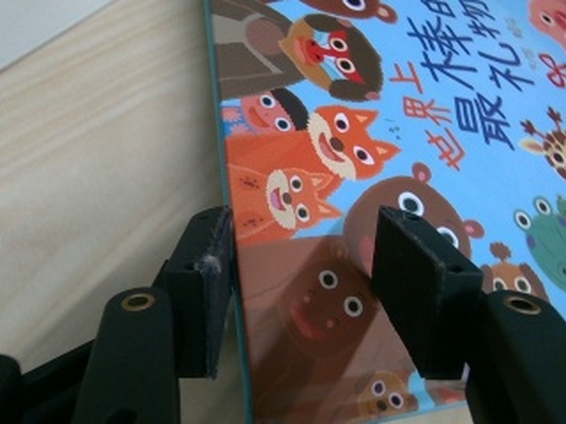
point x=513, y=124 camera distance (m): 0.165
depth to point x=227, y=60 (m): 0.121
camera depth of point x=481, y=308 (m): 0.070
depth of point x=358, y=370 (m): 0.092
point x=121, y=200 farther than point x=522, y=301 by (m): 0.060
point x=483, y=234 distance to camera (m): 0.122
